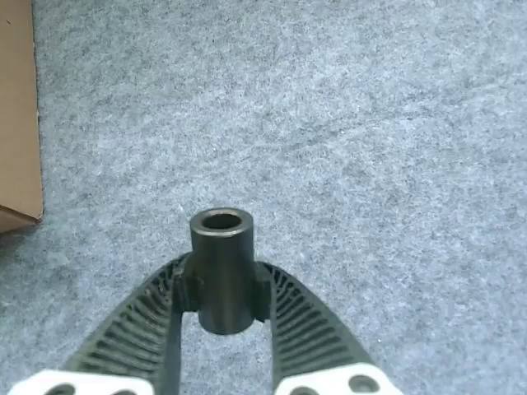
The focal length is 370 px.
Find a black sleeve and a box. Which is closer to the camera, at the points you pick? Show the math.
Black sleeve: at (221, 263), depth ~ 10.4 cm
Box: at (16, 114), depth ~ 19.4 cm
Compare the depths: 10.4 < 19.4
Closer: black sleeve
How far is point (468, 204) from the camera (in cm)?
16.6
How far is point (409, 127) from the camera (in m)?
0.18
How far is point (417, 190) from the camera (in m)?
0.17
